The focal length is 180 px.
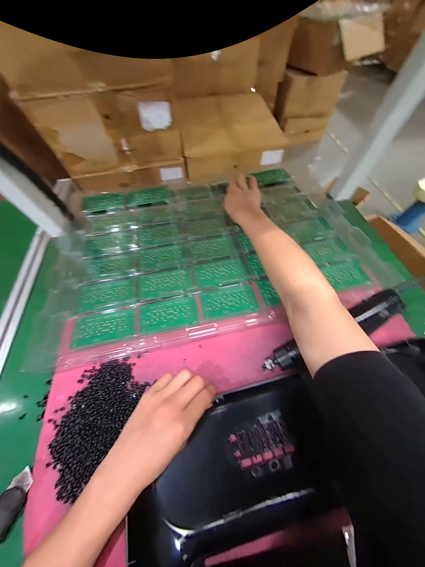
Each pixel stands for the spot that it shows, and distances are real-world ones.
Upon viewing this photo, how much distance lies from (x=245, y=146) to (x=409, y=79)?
704 mm

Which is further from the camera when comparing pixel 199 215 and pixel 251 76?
pixel 251 76

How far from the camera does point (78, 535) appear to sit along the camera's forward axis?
17.2cm

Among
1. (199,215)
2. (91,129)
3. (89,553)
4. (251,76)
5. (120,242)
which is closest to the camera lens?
(89,553)

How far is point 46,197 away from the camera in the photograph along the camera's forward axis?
39.6cm

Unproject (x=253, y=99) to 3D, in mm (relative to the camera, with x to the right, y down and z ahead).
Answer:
(230, -1038, 1011)

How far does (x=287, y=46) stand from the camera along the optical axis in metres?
1.342

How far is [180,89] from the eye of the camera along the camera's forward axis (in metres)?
1.006

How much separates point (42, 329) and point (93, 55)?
2.825 feet

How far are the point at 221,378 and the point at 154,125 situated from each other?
0.907 meters

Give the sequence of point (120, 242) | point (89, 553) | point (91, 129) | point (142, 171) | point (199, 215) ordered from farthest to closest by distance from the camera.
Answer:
point (142, 171)
point (91, 129)
point (199, 215)
point (120, 242)
point (89, 553)

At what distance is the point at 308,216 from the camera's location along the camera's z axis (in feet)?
1.456

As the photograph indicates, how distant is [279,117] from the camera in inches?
69.81

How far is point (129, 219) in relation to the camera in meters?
0.453

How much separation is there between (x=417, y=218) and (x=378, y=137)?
1.563 m

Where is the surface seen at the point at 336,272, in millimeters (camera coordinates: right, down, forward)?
(252, -22, 364)

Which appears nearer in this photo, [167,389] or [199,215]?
[167,389]

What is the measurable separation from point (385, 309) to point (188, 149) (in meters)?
0.975

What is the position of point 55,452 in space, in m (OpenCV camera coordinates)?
(-0.219, 0.235, 0.249)

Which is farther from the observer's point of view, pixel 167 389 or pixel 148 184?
pixel 148 184

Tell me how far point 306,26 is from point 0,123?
200.5 cm

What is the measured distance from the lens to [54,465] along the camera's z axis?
244mm

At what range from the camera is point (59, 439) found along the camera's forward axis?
254 mm
